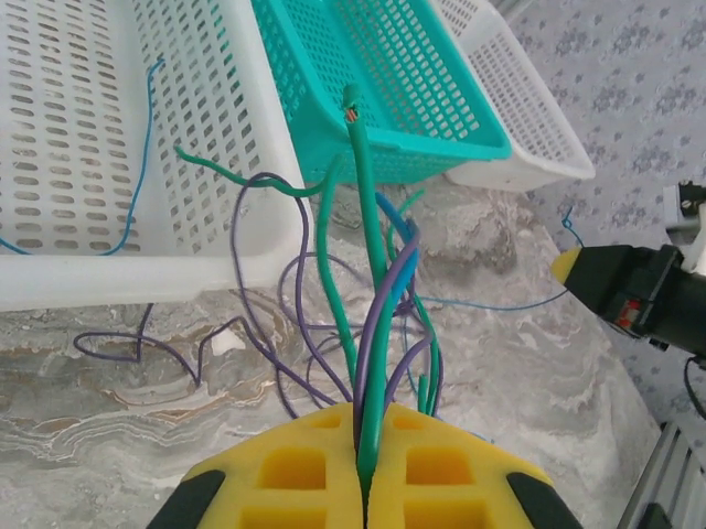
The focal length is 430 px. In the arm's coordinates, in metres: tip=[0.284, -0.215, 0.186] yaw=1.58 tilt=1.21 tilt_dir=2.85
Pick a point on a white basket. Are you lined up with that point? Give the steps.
White basket: at (77, 57)
Going straight down, the gripper lands at: (143, 515)
Offset right in the image ≈ -0.126 m
Offset up in the image ≈ 0.255 m
Image right, in the arm's axes = (cos(yaw), sin(yaw)) = (cos(1.58), sin(1.58)) = (-0.009, 1.000)
Image up, in the arm's axes = (-sin(yaw), cos(yaw)) = (-1.000, -0.009)
Move = offset right · image right + offset up · image up = -0.126 · (-0.009, 1.000) + 0.255 · (-1.000, -0.009) = (-0.254, -0.128) m
Goal = tip + move = (0.284, -0.215) + (-0.254, -0.128) = (0.030, -0.343) m
Distance to move = √((-0.254)² + (-0.128)²) = 0.284 m
Lined up (within 0.02 m)? 0.284 ≥ 0.02, so no
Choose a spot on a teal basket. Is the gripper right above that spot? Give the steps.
Teal basket: at (432, 121)
Going straight down, the gripper lands at: (143, 515)
Offset right in the image ≈ 0.174 m
Offset up in the image ≈ 0.390 m
Image right, in the arm's axes = (cos(yaw), sin(yaw)) = (cos(1.58), sin(1.58)) = (-0.009, 1.000)
Image up, in the arm's axes = (-sin(yaw), cos(yaw)) = (-1.000, -0.009)
Move = offset right · image right + offset up · image up = 0.174 · (-0.009, 1.000) + 0.390 · (-1.000, -0.009) = (-0.392, 0.170) m
Goal = tip + move = (0.284, -0.215) + (-0.392, 0.170) = (-0.108, -0.045) m
Distance to move = √((-0.392)² + 0.170²) = 0.427 m
Lined up (within 0.02 m)? 0.427 ≥ 0.02, so no
